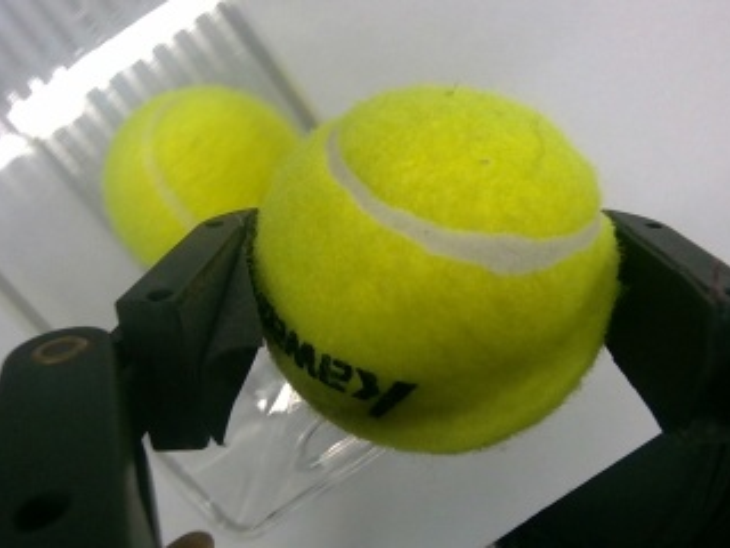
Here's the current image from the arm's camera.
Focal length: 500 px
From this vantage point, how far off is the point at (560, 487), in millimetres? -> It's about 243 millimetres away.
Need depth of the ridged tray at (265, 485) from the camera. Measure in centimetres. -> The ridged tray at (265, 485) sits about 23.8 centimetres away.
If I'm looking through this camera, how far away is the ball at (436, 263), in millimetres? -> Somewhere near 68 millimetres.
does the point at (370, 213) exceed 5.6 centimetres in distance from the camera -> Yes.
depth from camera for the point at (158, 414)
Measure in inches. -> Its depth is about 3.2 inches.
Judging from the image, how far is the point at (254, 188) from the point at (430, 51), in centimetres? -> It comes to 10.0 centimetres.
